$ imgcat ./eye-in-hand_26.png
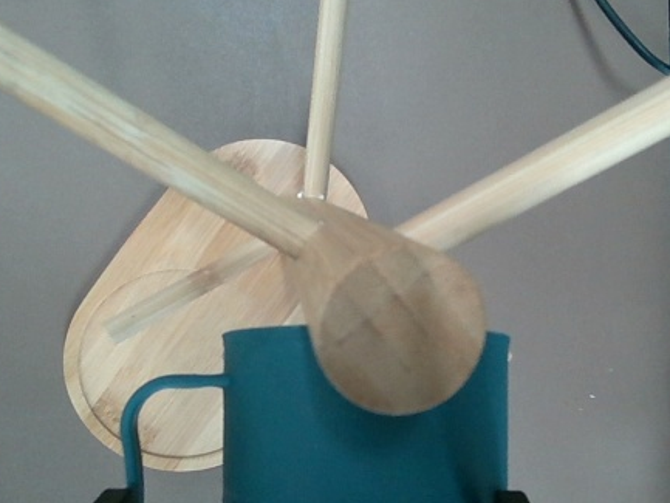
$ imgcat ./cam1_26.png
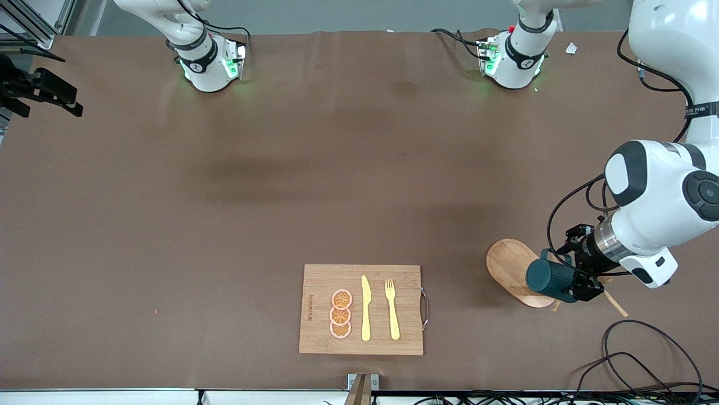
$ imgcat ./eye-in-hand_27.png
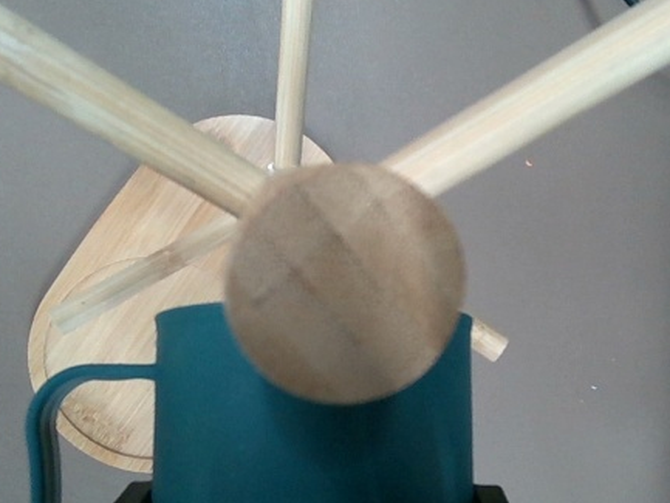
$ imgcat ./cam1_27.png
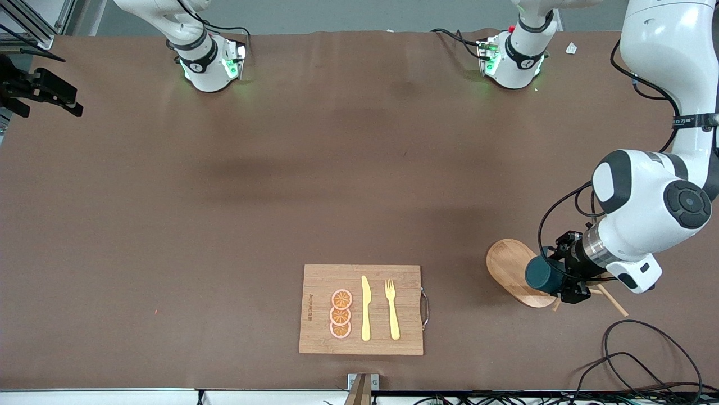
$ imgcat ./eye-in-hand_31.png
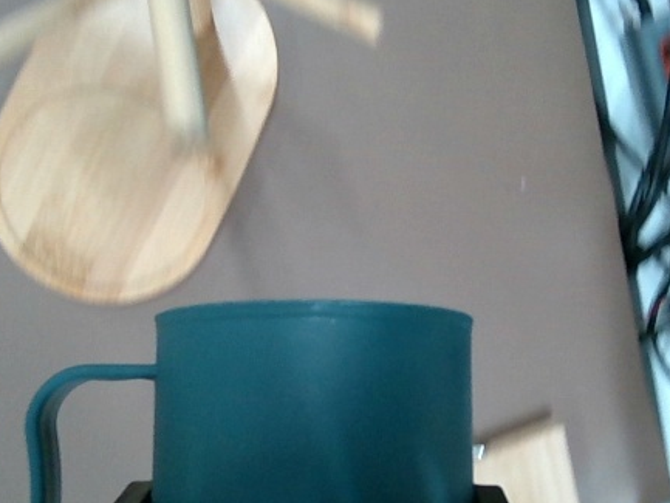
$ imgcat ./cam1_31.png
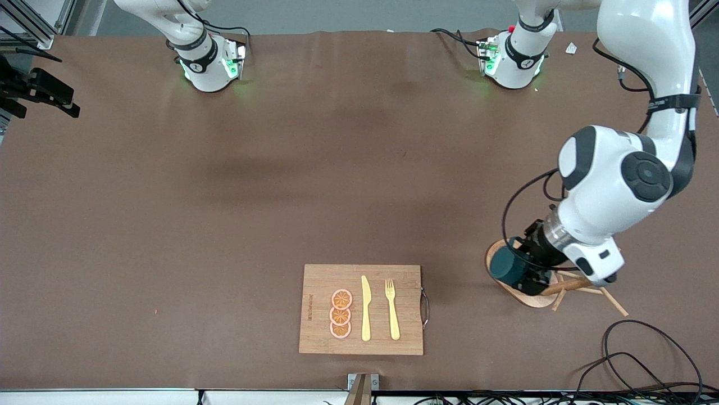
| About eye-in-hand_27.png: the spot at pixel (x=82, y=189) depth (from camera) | 33.1 cm. |
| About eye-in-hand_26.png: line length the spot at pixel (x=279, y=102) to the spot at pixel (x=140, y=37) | 8.4 cm. |
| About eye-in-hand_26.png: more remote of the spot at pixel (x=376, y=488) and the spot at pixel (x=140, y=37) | The spot at pixel (x=140, y=37). |
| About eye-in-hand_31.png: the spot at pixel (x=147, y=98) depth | 36.7 cm. |
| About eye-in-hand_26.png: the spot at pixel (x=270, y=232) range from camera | 12.7 cm. |
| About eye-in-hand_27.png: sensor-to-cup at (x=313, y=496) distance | 10.9 cm. |
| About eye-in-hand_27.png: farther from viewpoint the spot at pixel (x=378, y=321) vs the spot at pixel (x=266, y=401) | The spot at pixel (x=266, y=401). |
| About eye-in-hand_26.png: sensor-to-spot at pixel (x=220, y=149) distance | 34.9 cm. |
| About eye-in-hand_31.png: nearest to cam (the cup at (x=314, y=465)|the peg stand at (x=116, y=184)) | The cup. |
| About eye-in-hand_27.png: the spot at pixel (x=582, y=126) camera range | 36.2 cm. |
